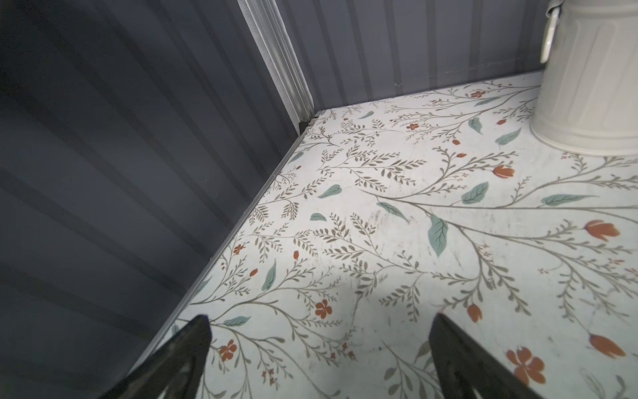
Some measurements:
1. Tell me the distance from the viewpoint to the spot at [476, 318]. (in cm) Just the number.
14.4
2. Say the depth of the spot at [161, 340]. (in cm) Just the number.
22.3
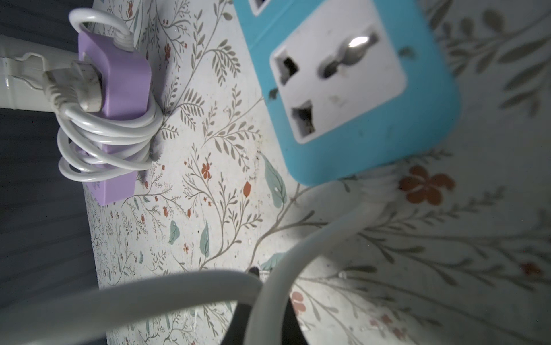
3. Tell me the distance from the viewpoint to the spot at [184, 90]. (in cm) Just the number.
16.6
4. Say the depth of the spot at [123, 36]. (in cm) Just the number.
14.7
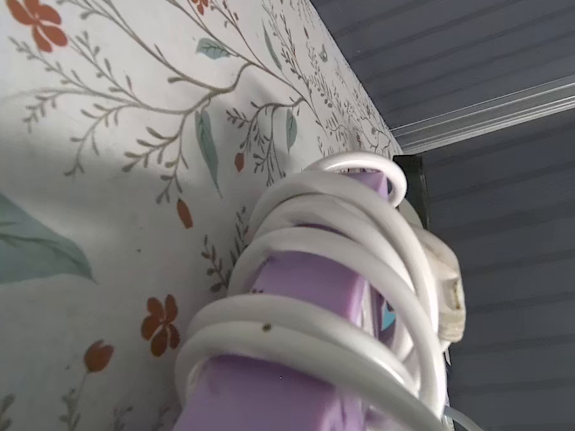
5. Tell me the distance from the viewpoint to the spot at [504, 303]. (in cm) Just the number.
64.5
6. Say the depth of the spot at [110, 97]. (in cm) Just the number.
12.6
